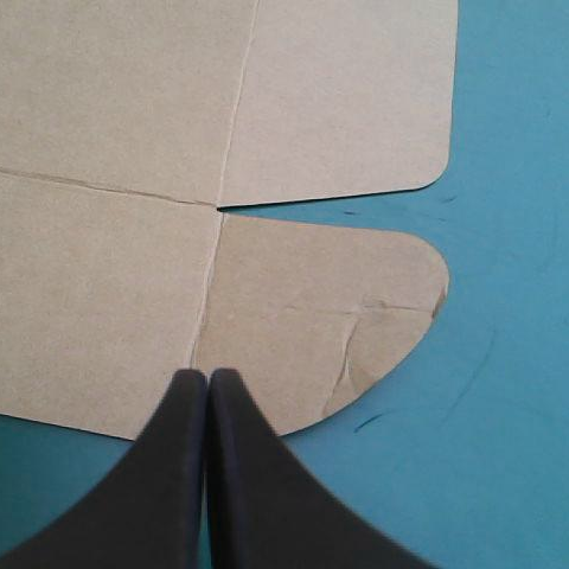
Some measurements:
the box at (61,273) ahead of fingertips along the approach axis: 0.117 metres
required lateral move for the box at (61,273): Left
